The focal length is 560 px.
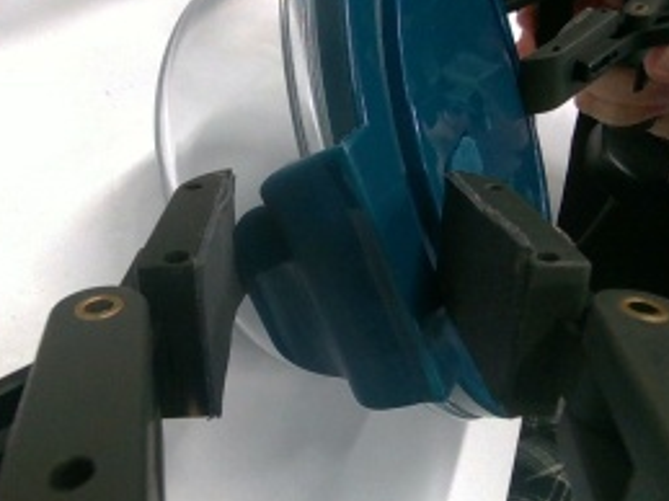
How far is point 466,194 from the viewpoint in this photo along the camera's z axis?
0.10m

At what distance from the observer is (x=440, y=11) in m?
0.16

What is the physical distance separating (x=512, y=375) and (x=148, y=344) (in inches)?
2.09

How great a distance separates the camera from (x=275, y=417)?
166 mm

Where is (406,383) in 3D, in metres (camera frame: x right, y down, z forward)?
(0.013, 0.024, 0.105)

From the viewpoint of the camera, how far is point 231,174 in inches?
4.31

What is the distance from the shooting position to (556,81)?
18.9 cm

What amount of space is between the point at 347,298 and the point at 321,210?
1.7 cm

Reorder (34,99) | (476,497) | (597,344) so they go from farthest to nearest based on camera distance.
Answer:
(476,497), (34,99), (597,344)

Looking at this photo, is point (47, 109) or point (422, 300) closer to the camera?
point (422, 300)

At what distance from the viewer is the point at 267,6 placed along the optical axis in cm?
10.9

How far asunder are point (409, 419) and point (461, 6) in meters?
0.14

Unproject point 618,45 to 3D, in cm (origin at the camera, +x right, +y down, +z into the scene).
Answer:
(9.6, -6.9, 19.2)

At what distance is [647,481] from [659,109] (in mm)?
250

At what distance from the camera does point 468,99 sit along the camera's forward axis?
16.4cm

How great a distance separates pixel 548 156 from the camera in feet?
1.27

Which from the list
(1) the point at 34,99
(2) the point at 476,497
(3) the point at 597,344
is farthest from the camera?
(2) the point at 476,497

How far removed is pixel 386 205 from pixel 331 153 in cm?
1.4

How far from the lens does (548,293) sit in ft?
0.26

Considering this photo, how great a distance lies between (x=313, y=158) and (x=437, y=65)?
2.79 inches

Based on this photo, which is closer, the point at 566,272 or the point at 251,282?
the point at 566,272

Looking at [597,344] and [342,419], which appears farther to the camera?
[342,419]

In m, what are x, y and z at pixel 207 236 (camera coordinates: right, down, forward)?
(-0.020, -0.002, 0.085)
